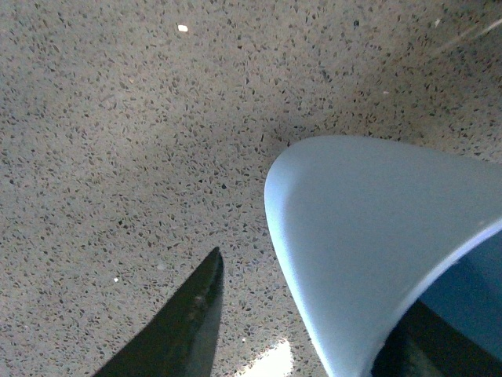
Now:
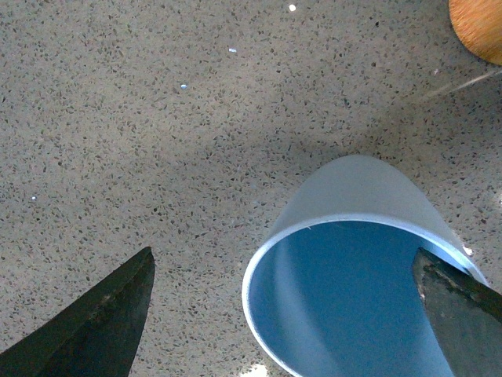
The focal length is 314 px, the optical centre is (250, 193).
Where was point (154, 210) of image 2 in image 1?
[119, 223]
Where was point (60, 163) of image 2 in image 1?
[11, 181]
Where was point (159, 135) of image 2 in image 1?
[113, 139]
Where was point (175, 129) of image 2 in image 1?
[129, 130]
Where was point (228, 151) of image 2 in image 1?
[192, 150]
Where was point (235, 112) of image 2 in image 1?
[194, 103]
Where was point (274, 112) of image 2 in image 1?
[239, 98]
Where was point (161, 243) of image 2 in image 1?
[131, 258]
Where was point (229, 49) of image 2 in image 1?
[178, 26]
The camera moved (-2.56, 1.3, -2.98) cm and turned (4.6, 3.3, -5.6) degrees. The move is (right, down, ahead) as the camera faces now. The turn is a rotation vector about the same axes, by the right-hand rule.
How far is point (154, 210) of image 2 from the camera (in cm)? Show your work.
Same point in image 1: (119, 223)
Lens distortion: small
Corrected for the turn = (119, 223) rotated by (-4.6, -3.3, 5.6) degrees = (92, 235)
Disparity in x = 92 - 154 = -62 px
Pixels from centre = 92 - 250 = -158 px
Depth = (focal length * move right - pixels from centre * move ahead) / disparity = (314 * (-2.56) - (-158) * (-2.98)) / (-62) = (-803.84 - 470.84) / (-62) = -1274.68 / (-62) = 20.6 cm
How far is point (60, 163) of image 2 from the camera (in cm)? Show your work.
Same point in image 1: (11, 181)
Lens distortion: small
Corrected for the turn = (11, 181) rotated by (-4.6, -3.3, 5.6) degrees = (-17, 181)
Disparity in x = -17 - 60 = -77 px
Pixels from centre = -17 - 250 = -267 px
Depth = (focal length * move right - pixels from centre * move ahead) / disparity = (314 * (-2.56) - (-267) * (-2.98)) / (-77) = (-803.84 - 795.66) / (-77) = -1599.5 / (-77) = 20.8 cm
